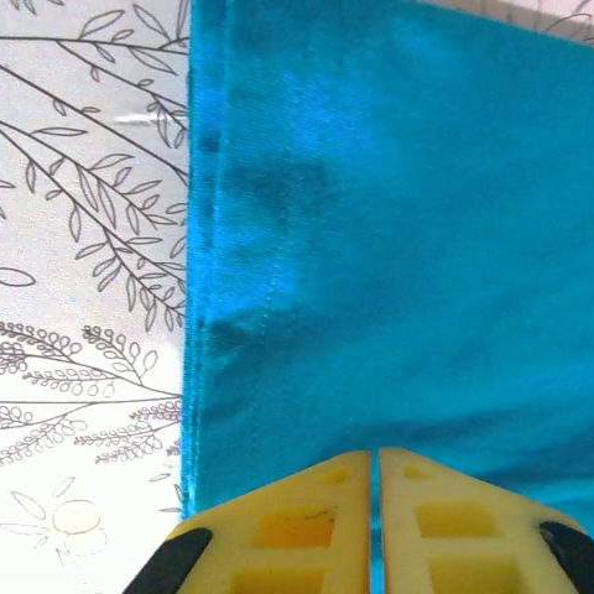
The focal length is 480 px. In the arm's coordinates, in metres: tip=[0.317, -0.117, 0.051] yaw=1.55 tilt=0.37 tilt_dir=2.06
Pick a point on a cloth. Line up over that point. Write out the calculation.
Cloth: at (470, 253)
Where the gripper would land: (334, 400)
Offset right in the image ≈ 0.035 m
Offset up in the image ≈ 0.036 m
Image right, in the arm's axes = (cos(yaw), sin(yaw)) = (cos(1.55), sin(1.55)) = (0.021, 1.000)
Image up, in the arm's axes = (-sin(yaw), cos(yaw)) = (-1.000, 0.021)
Move = offset right × image right + offset up × image up = 0.035 × (0.021, 1.000) + 0.036 × (-1.000, 0.021) = (-0.035, 0.036) m
Target = tip + move = (0.317, -0.117) + (-0.035, 0.036) = (0.282, -0.081) m
Distance to move = √((-0.035)² + 0.036²) = 0.050 m
Lined up before moving (within 0.02 m)? 0.050 ≥ 0.02, so no
